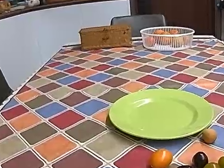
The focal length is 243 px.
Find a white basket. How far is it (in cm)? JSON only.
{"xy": [167, 38], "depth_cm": 100.0}
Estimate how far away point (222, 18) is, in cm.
222.2
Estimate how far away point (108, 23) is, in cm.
204.6
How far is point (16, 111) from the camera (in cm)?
59.5
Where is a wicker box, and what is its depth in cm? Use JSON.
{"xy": [106, 38], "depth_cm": 111.4}
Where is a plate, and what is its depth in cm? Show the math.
Pixel: (161, 113)
Endpoints: (107, 114), (215, 114)
Apparent span = 215 − 107 = 108 px
Real span ≈ 21.7 cm
Depth = focal length × real span / apparent span = 243 × 21.7 / 108 = 48.8 cm
